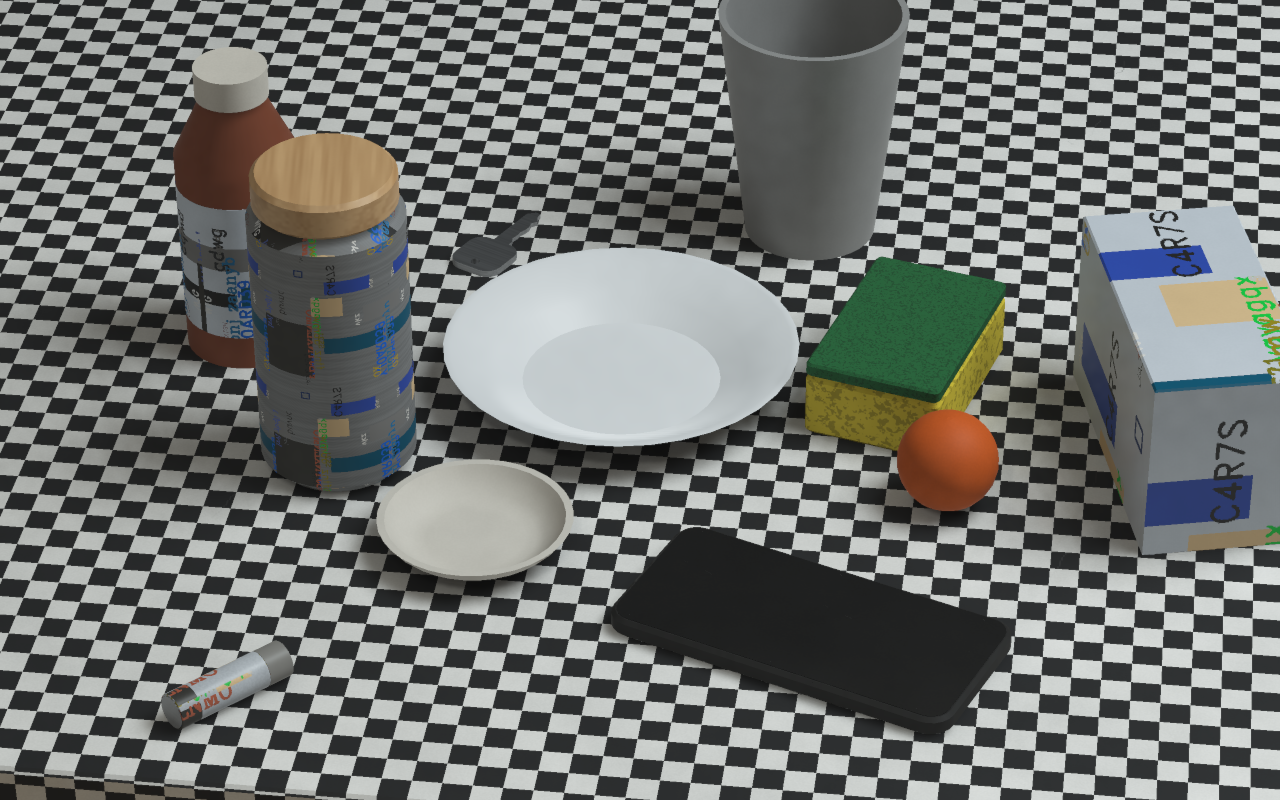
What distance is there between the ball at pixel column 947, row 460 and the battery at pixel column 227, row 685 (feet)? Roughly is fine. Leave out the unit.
1
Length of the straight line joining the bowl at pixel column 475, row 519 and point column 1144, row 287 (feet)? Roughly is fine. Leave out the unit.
1
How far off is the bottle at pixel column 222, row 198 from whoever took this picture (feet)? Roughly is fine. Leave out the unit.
5
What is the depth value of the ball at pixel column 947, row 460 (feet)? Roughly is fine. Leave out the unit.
5
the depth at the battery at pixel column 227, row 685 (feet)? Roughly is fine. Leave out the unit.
5
